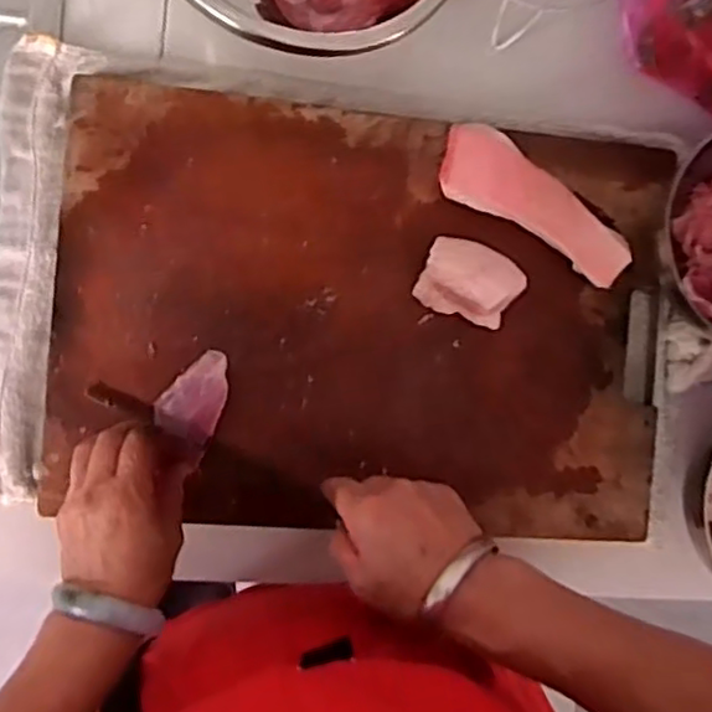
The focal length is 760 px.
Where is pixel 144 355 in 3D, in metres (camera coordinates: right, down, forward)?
(-0.145, 0.000, 0.524)

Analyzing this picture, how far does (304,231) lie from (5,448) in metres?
0.255

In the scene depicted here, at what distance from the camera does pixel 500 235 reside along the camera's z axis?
555 mm

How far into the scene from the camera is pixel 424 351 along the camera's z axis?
558 mm

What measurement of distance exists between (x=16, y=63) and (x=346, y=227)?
9.88 inches

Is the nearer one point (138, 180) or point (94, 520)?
point (94, 520)

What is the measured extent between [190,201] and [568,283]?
278 millimetres

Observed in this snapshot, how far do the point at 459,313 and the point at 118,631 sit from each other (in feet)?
1.000

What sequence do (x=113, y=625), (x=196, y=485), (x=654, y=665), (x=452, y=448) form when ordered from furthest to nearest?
(x=452, y=448), (x=196, y=485), (x=113, y=625), (x=654, y=665)

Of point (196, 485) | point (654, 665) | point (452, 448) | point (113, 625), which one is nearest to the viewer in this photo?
point (654, 665)

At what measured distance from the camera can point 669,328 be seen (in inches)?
23.10

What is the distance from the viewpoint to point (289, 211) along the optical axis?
535 mm

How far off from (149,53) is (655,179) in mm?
385

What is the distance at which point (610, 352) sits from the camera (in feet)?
1.877

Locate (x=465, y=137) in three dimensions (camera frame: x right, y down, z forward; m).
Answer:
(0.077, -0.153, 0.533)

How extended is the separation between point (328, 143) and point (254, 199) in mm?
67

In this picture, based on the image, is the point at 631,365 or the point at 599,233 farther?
the point at 631,365

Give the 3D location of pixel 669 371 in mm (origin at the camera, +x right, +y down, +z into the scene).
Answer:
(243, 12, 593)

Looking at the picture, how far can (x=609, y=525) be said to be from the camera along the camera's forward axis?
574 mm

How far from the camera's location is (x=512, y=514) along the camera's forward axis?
56.7 cm

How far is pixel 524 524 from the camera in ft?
1.863

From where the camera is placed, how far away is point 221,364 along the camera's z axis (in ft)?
1.720
